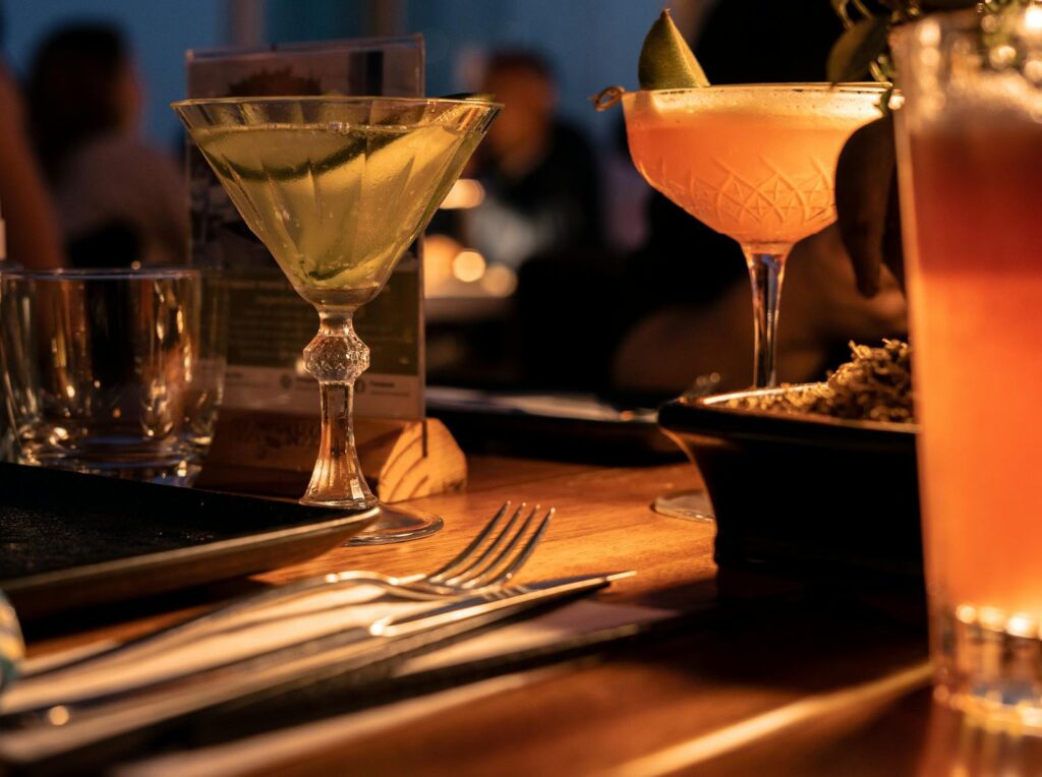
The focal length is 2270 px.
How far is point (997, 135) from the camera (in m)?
0.610
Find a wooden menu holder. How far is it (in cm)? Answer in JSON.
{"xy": [296, 450], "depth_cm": 93.3}
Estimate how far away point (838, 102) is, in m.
0.883
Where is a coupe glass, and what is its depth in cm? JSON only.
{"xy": [339, 228], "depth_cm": 83.0}
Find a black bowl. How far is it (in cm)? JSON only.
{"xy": [805, 489], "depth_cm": 72.2}
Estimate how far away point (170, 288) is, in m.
0.904
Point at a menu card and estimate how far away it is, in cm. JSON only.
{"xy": [258, 273], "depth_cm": 98.6}
